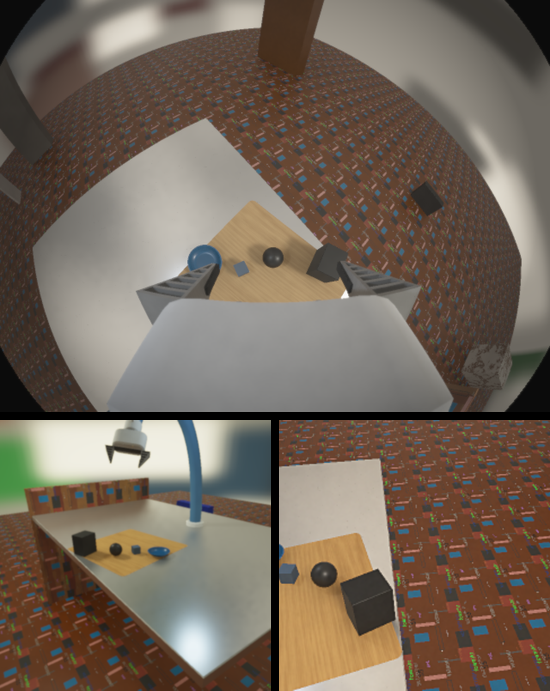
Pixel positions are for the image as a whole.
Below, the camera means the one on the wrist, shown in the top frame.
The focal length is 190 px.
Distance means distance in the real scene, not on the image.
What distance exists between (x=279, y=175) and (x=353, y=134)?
1011mm

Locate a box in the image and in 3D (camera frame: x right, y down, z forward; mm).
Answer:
(326, 263), at (112, 123, 391)

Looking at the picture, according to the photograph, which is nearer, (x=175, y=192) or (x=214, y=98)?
(x=175, y=192)

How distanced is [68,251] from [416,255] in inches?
82.51

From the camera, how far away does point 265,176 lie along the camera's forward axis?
1386mm

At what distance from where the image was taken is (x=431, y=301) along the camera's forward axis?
1111mm

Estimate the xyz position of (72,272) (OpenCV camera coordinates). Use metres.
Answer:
(-0.622, 0.204, 0.322)

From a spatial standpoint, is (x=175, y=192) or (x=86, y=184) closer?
(x=175, y=192)

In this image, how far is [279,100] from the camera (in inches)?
72.92

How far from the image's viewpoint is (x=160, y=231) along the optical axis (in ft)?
1.44

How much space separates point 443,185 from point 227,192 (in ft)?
8.44

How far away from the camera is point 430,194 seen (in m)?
1.36

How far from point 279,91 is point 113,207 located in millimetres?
2070

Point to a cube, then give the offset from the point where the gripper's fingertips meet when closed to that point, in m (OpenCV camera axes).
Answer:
(241,269), offset (-0.078, 0.093, 0.266)

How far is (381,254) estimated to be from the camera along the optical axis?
124.5cm

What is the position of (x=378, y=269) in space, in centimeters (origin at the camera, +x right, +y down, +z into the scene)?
(74.5, 45.4, 119.2)

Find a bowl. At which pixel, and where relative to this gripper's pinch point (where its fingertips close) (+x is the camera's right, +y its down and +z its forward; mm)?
[203,256], offset (-175, 75, 286)

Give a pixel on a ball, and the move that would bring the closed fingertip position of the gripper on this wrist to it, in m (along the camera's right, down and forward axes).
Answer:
(272, 258), offset (-0.007, 0.066, 0.267)

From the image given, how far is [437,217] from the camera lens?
1.51m

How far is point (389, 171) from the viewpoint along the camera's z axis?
163.5 centimetres

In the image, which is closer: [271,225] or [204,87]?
[271,225]
